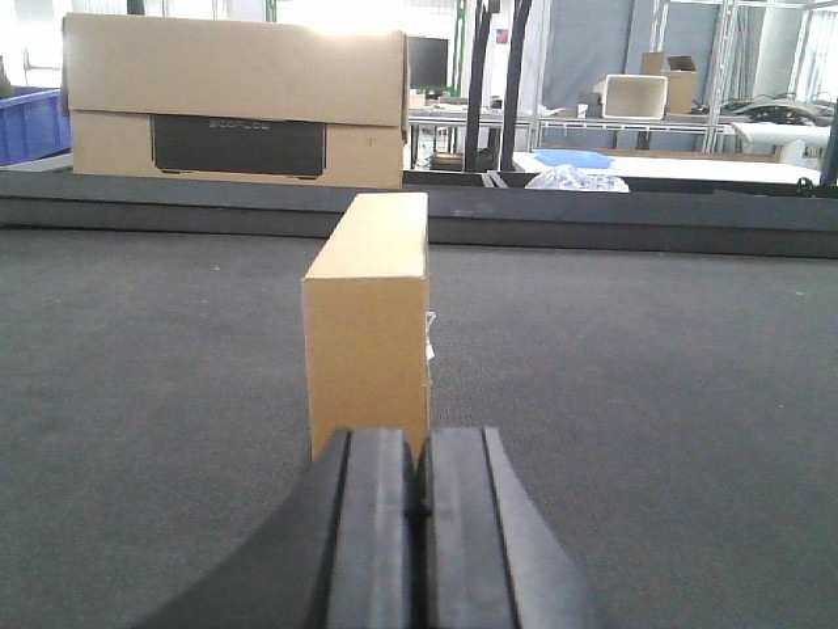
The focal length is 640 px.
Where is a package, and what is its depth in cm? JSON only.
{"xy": [368, 323], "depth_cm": 28.8}
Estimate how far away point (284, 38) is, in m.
0.892
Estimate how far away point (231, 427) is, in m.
0.444
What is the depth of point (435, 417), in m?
0.464
